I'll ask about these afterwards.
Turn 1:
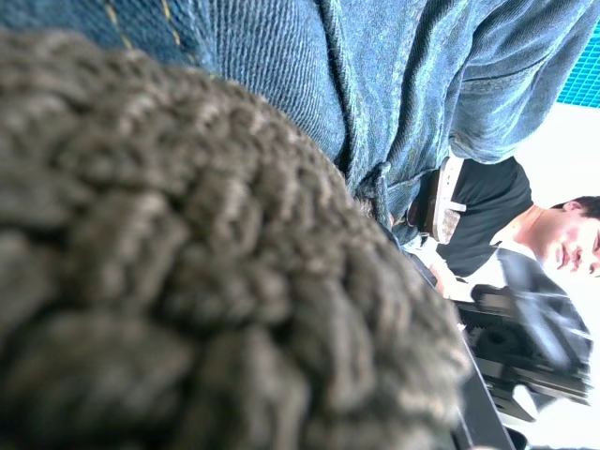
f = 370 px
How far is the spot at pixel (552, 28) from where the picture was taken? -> 227 millimetres.
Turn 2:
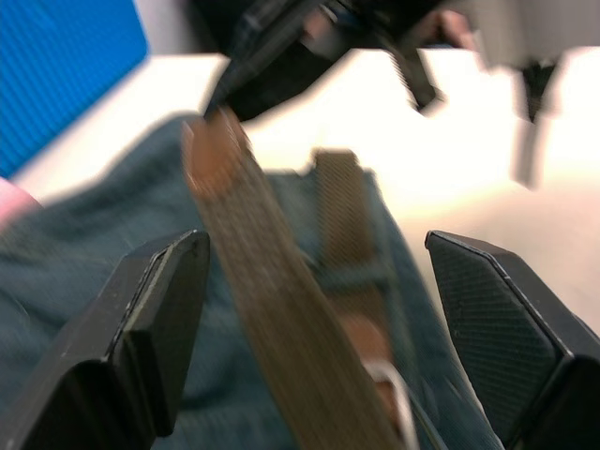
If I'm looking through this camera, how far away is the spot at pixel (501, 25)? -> 112 millimetres.
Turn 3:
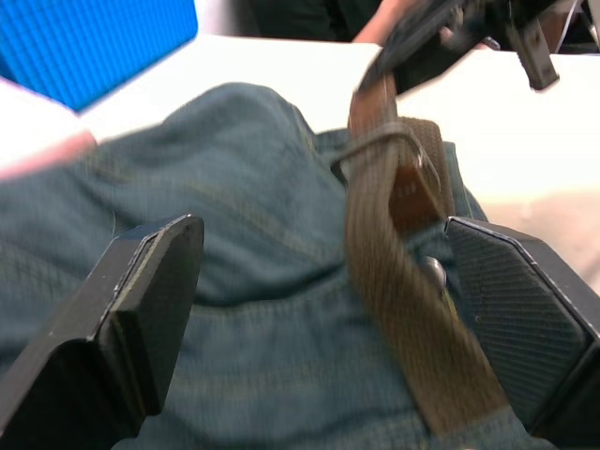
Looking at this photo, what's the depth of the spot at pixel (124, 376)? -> 62 millimetres.
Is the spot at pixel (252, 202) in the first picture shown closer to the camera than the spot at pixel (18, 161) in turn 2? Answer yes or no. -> Yes.
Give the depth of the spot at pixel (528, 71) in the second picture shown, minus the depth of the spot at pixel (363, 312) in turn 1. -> 61 millimetres.
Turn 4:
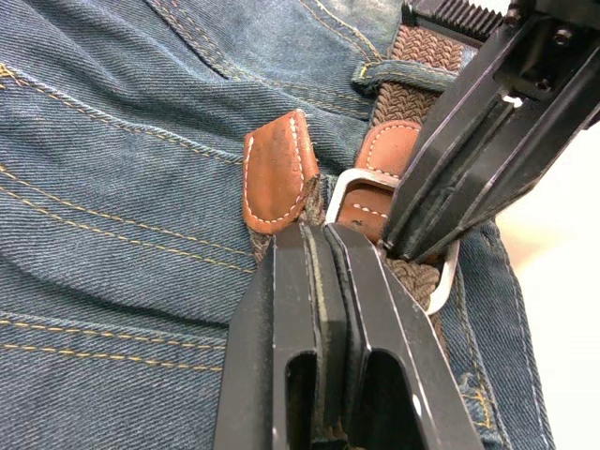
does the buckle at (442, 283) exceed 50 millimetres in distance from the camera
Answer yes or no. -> Yes.
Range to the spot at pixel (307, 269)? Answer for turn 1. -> 66 millimetres.
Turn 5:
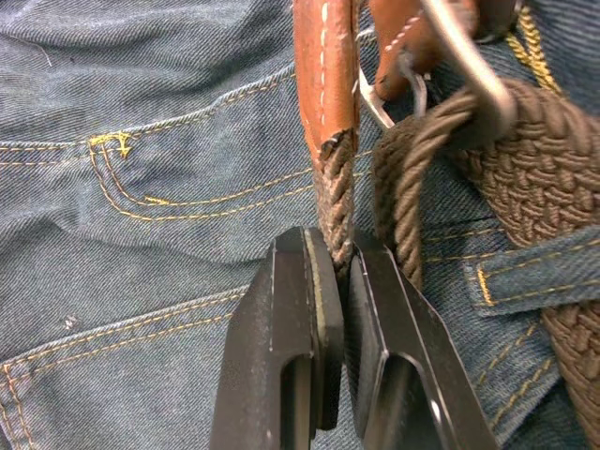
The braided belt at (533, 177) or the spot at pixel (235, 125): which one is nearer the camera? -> The braided belt at (533, 177).
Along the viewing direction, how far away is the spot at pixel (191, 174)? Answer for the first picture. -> 64 millimetres.
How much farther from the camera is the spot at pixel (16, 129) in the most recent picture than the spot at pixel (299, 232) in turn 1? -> 61 millimetres.
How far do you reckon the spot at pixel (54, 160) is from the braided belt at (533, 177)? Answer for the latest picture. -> 146 millimetres.
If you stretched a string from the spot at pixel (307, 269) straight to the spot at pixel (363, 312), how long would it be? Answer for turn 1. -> 13 millimetres.
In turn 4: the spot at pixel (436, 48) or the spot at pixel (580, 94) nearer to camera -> The spot at pixel (580, 94).
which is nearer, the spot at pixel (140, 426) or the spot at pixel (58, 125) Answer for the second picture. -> The spot at pixel (140, 426).
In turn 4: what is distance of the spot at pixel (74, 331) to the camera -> 88 millimetres.
